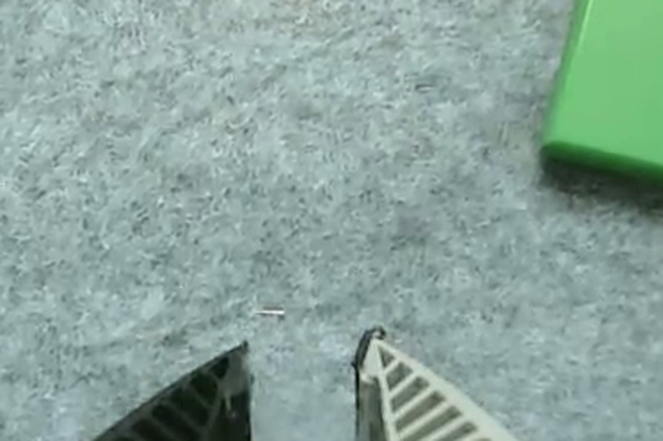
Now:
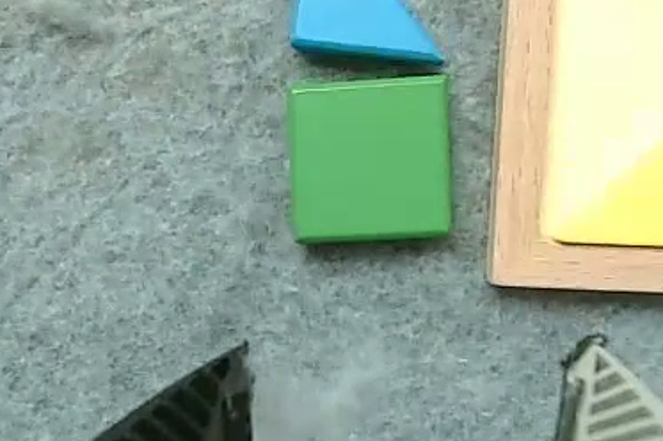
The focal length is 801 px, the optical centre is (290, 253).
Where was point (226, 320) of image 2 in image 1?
[418, 227]
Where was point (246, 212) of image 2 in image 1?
[483, 107]
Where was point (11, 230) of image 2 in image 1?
[199, 50]
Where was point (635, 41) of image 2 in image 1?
out of view
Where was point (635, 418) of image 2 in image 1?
on the gripper
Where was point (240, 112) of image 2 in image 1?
out of view
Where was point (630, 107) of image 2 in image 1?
out of view
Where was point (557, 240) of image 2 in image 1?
out of view
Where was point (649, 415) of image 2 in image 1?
on the gripper
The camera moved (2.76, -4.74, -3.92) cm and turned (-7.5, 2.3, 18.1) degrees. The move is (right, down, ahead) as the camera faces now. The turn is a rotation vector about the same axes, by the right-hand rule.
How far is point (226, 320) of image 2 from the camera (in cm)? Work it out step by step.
Match in image 1: (418, 227)
Lens distortion: small
With the camera's turn undone = (418, 227) rotated by (7.5, -2.3, -18.1) degrees = (356, 89)
Disparity in y = 89 - 320 = -231 px
Pixels from centre = 89 - 253 = -164 px
Depth = (focal length * move down - pixels from centre * move ahead) / disparity = (801 * (-4.74) - (-164) * (-3.92)) / (-231) = (-3796.74 - 642.88) / (-231) = -4439.62 / (-231) = 19.2 cm
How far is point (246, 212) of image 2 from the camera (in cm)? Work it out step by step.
Match in image 1: (483, 107)
Lens distortion: small
With the camera's turn undone = (483, 107) rotated by (7.5, -2.3, -18.1) degrees = (383, -51)
Disparity in y = -51 - 212 = -263 px
Pixels from centre = -51 - 253 = -304 px
Depth = (focal length * move down - pixels from centre * move ahead) / disparity = (801 * (-4.74) - (-304) * (-3.92)) / (-263) = (-3796.74 - 1191.68) / (-263) = -4988.42 / (-263) = 19.0 cm
